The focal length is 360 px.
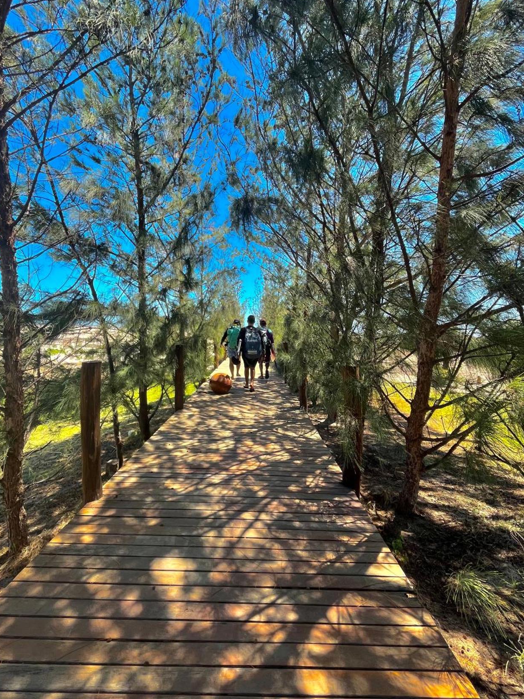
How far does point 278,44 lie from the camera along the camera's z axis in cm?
314

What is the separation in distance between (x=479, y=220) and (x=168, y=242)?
4.49 m

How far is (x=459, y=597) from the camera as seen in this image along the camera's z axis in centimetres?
214

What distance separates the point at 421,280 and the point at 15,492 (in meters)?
4.11

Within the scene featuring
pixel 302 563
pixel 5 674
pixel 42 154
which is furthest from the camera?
pixel 42 154

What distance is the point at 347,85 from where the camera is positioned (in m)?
2.85

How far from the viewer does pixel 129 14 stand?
120 inches

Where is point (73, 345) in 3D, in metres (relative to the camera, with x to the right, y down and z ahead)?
(-2.06, -0.05, 3.99)

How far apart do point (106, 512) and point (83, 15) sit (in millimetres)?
3773

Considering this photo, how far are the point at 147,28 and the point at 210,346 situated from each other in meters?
5.95

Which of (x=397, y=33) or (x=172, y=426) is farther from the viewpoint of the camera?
(x=172, y=426)

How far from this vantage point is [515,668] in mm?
1942

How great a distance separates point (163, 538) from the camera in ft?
7.61

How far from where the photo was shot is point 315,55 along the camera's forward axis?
2.79 meters

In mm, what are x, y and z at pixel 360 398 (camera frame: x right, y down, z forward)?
(772, 371, 2829)

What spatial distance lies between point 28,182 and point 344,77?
9.31 ft

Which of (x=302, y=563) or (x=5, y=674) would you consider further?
(x=302, y=563)

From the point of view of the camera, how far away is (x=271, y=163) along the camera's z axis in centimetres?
445

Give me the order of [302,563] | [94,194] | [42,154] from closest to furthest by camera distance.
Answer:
1. [302,563]
2. [42,154]
3. [94,194]

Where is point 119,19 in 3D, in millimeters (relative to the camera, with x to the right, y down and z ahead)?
(-1106, -2573, 2755)

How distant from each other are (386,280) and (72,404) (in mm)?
3329

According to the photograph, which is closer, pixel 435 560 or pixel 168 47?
pixel 435 560

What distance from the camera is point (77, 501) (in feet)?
17.6
